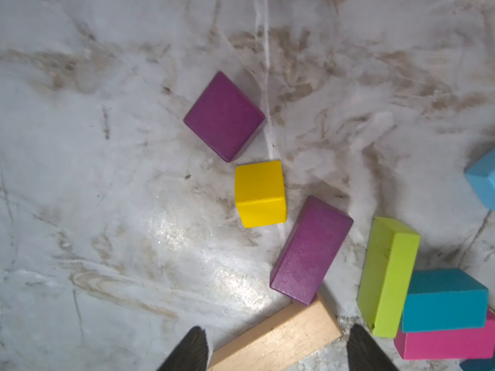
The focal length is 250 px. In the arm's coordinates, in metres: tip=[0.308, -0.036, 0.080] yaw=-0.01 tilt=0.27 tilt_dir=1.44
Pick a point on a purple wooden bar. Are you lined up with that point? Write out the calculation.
Purple wooden bar: pixel (311, 250)
Where the gripper would land: (275, 266)
Error right in the picture ≈ 0.022 m
Error up in the picture ≈ 0.010 m
Picture right, in the arm's axes = (cos(yaw), sin(yaw)) = (cos(-0.01), sin(-0.01)) = (1.000, -0.010)
Picture up, in the arm's axes = (-sin(yaw), cos(yaw)) = (0.010, 1.000)
Move = error right * picture right + error up * picture up = 0.022 * (1.000, -0.010) + 0.010 * (0.010, 1.000) = (0.022, 0.010) m
New position = tip + move = (0.308, -0.036) + (0.022, 0.010) = (0.330, -0.026) m
Distance to move = sqrt(0.022^2 + 0.010^2) = 0.024 m
Lined up (within 0.02 m)? 0.024 >= 0.02, so no
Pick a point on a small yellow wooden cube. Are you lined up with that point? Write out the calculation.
Small yellow wooden cube: pixel (260, 193)
Where the gripper would land: (275, 266)
Error right in the picture ≈ -0.008 m
Error up in the picture ≈ 0.043 m
Picture right, in the arm's axes = (cos(yaw), sin(yaw)) = (cos(-0.01), sin(-0.01)) = (1.000, -0.010)
Picture up, in the arm's axes = (-sin(yaw), cos(yaw)) = (0.010, 1.000)
Move = error right * picture right + error up * picture up = -0.008 * (1.000, -0.010) + 0.043 * (0.010, 1.000) = (-0.008, 0.043) m
New position = tip + move = (0.308, -0.036) + (-0.008, 0.043) = (0.300, 0.007) m
Distance to move = sqrt((-0.008)^2 + 0.043^2) = 0.044 m
Lined up (within 0.02 m)? 0.044 >= 0.02, so no
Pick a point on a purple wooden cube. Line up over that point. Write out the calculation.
Purple wooden cube: pixel (223, 116)
Where the gripper would land: (275, 266)
Error right in the picture ≈ -0.025 m
Error up in the picture ≈ 0.082 m
Picture right, in the arm's axes = (cos(yaw), sin(yaw)) = (cos(-0.01), sin(-0.01)) = (1.000, -0.010)
Picture up, in the arm's axes = (-sin(yaw), cos(yaw)) = (0.010, 1.000)
Move = error right * picture right + error up * picture up = -0.025 * (1.000, -0.010) + 0.082 * (0.010, 1.000) = (-0.024, 0.082) m
New position = tip + move = (0.308, -0.036) + (-0.024, 0.082) = (0.284, 0.046) m
Distance to move = sqrt((-0.024)^2 + 0.082^2) = 0.085 m
Lined up already (within 0.02 m)? 0.085 >= 0.02, so no
